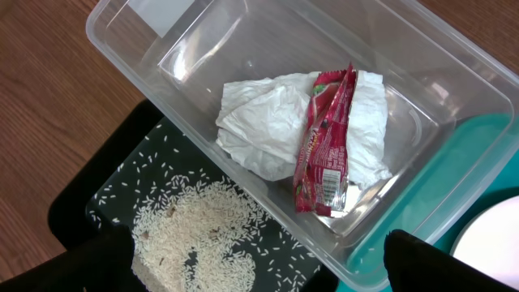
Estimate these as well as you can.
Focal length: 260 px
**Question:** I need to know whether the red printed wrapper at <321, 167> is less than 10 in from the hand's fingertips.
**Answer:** yes

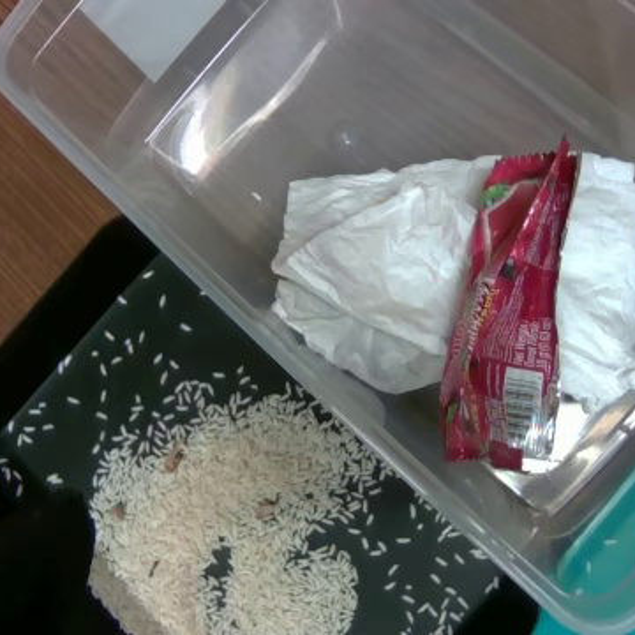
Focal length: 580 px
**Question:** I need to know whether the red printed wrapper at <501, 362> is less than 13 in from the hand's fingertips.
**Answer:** yes

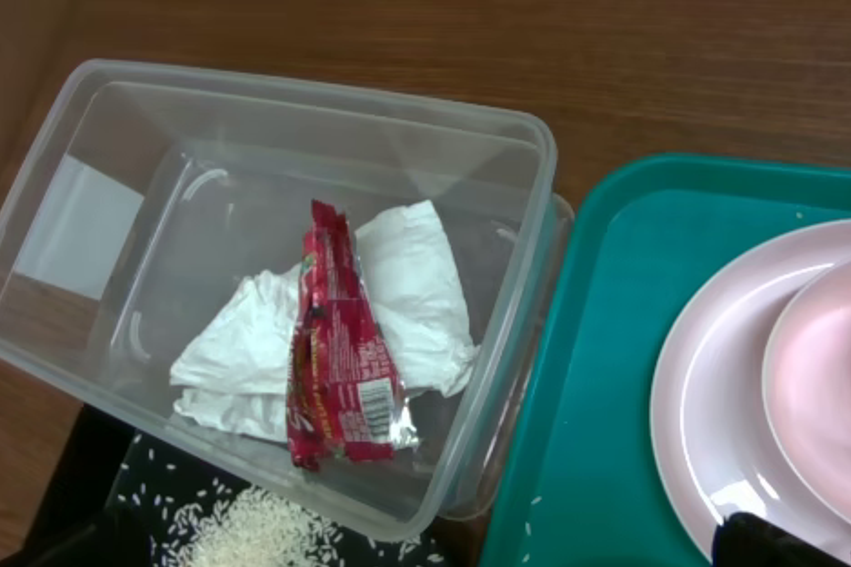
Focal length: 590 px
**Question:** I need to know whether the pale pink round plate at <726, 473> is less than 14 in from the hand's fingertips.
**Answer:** yes

